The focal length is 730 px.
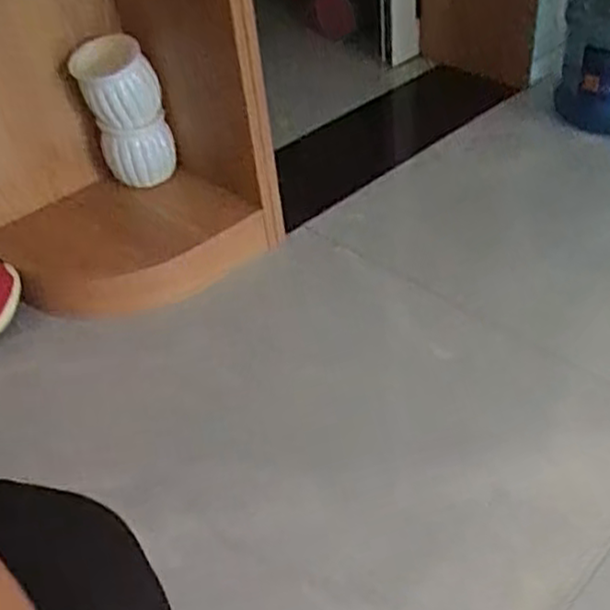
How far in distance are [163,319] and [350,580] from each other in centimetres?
50.9

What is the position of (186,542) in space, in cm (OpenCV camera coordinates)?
(-13.1, 26.7, 83.2)

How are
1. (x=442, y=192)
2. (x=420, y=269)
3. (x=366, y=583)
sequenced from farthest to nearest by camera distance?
(x=442, y=192) > (x=420, y=269) > (x=366, y=583)

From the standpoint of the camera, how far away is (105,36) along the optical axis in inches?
43.01

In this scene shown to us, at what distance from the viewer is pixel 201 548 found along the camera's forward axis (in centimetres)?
82.3

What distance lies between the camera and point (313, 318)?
3.729 ft

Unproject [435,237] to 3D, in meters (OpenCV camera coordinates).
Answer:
(0.239, -0.121, 1.324)

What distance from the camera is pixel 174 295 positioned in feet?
3.609

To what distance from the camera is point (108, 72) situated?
1178mm

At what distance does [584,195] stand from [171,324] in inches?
31.08

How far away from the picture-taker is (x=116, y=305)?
3.628 ft

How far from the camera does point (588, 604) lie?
0.705 m

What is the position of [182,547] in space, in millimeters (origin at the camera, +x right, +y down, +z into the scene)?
(-134, 271, 826)

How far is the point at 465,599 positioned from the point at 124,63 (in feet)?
2.945

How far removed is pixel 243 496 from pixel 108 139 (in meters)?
0.676

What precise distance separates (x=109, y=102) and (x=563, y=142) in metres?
0.856

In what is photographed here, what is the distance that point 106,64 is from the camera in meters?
1.169

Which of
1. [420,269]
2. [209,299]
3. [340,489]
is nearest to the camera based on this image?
[340,489]

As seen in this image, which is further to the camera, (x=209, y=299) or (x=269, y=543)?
(x=209, y=299)

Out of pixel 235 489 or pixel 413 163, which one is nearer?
pixel 235 489

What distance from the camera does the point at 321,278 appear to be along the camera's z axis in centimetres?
116.2

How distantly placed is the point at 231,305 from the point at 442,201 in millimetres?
499

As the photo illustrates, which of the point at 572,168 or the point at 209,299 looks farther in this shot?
the point at 572,168
